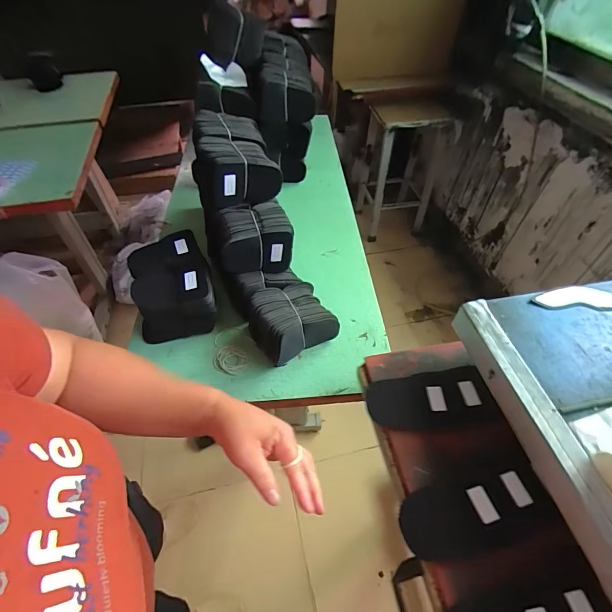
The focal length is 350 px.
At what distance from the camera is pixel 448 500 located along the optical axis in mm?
468

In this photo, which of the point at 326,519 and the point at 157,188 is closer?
the point at 326,519

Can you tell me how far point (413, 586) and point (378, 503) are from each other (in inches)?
9.00

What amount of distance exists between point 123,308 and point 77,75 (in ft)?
3.203

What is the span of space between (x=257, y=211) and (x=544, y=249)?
3.935 ft

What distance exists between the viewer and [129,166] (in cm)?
230.9

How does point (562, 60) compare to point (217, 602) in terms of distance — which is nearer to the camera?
point (217, 602)

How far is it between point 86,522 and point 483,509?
439 mm

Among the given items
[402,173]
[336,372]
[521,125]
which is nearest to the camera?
[336,372]

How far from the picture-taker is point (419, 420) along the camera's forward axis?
55.1 centimetres

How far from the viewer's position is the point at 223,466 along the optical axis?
1241 millimetres

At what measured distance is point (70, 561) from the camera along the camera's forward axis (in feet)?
0.782

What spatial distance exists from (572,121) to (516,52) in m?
0.364

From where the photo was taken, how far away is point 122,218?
6.197 ft

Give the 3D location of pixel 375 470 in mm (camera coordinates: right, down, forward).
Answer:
(241, 571, 1226)

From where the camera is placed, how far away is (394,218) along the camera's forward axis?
1998mm

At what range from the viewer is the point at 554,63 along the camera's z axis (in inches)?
47.41

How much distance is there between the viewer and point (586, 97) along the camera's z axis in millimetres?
1109

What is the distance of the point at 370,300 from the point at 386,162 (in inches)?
43.27

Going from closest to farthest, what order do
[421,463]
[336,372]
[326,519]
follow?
1. [421,463]
2. [336,372]
3. [326,519]

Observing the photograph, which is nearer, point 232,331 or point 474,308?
point 474,308

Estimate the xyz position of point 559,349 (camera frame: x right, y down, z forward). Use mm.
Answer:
(348, 59, 485)

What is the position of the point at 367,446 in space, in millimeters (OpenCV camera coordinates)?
(222, 505, 1271)
